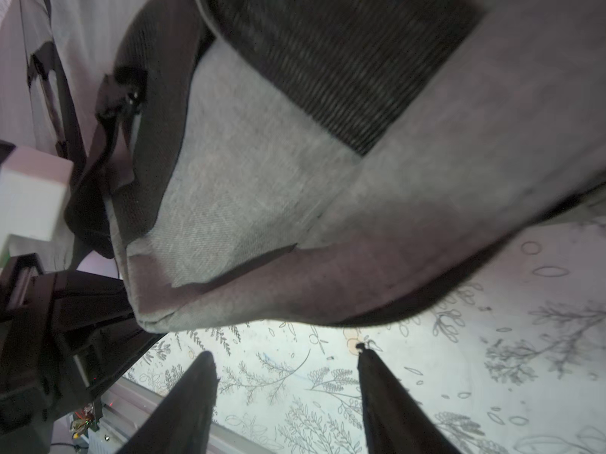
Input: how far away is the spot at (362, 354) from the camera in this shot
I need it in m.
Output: 0.093
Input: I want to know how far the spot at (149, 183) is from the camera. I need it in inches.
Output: 5.5
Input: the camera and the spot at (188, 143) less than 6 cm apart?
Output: no
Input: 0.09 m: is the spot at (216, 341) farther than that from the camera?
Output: yes
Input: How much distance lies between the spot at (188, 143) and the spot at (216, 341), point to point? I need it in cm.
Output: 17.3
